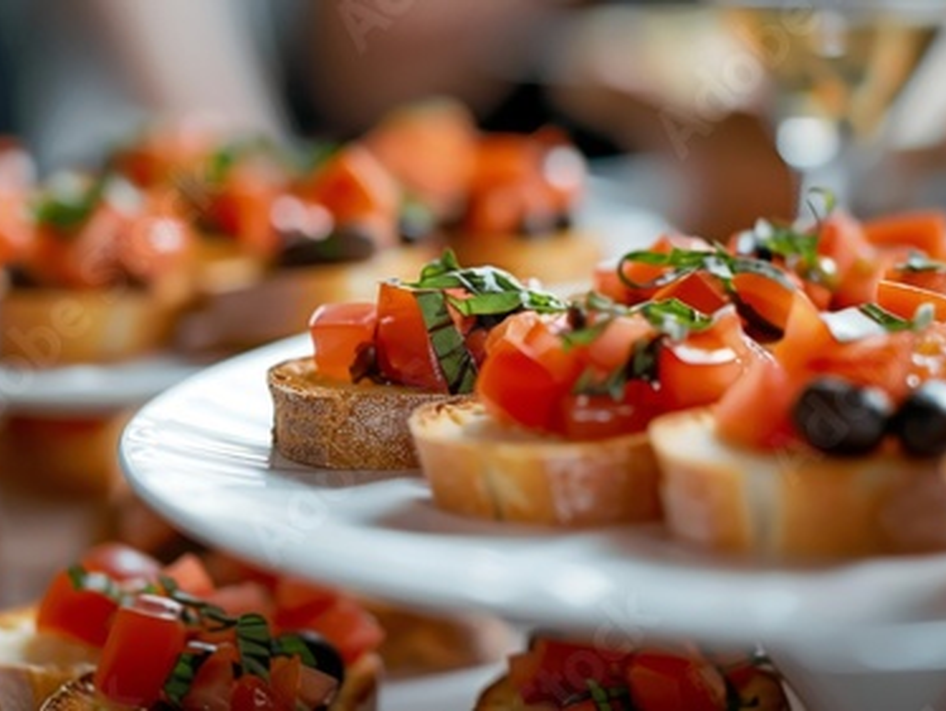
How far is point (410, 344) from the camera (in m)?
0.65
